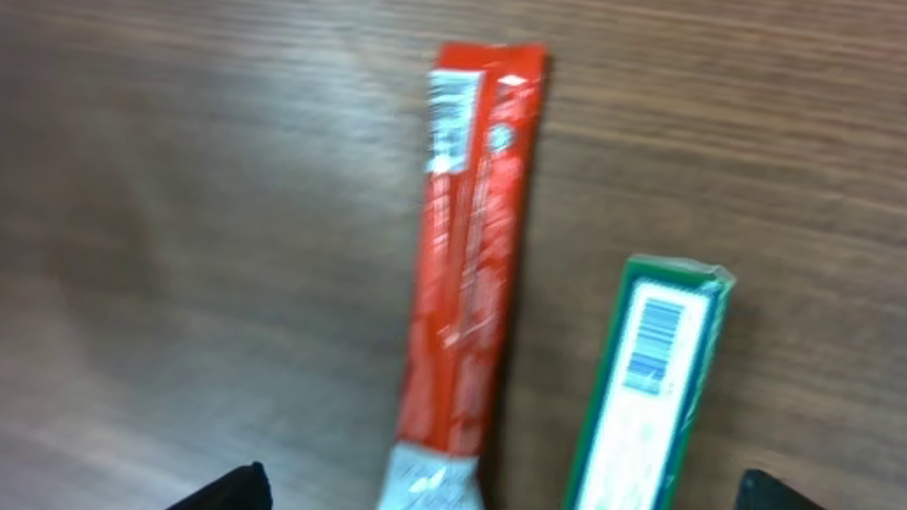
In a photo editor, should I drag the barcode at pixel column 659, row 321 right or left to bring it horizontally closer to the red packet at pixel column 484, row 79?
Left.
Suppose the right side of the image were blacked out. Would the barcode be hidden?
Yes.
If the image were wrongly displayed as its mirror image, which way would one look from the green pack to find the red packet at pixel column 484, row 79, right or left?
Right.
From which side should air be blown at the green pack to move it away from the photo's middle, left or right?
Left.
